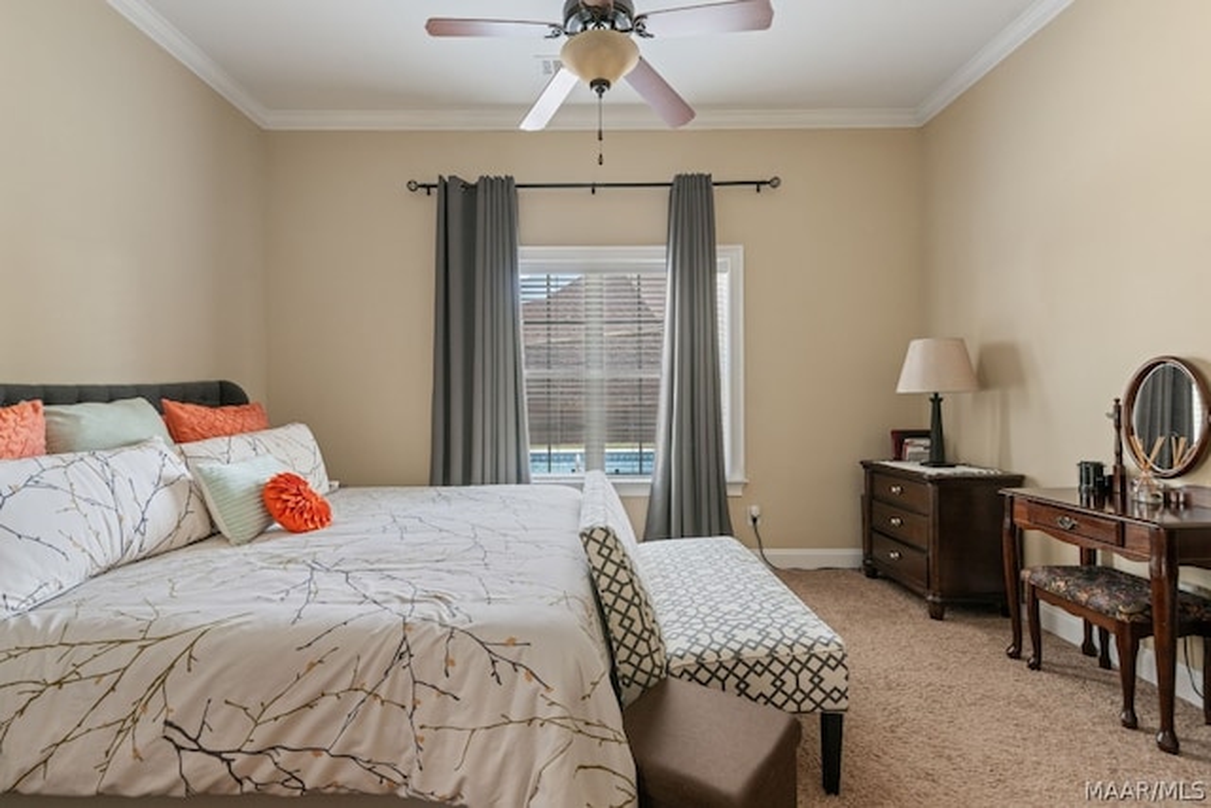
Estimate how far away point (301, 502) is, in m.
2.184
